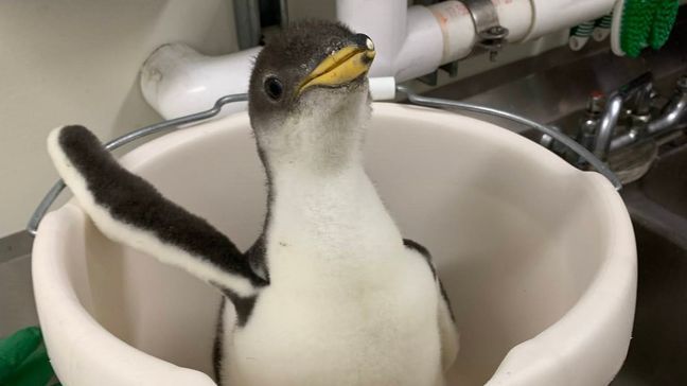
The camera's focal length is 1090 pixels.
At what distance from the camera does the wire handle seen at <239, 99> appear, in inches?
23.6 inches
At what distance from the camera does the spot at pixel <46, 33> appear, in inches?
24.6 inches
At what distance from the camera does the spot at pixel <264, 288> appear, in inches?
20.1 inches
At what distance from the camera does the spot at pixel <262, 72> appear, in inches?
18.5 inches
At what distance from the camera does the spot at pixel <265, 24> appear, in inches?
28.0 inches
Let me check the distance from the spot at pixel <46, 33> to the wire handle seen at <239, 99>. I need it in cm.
12.2 centimetres
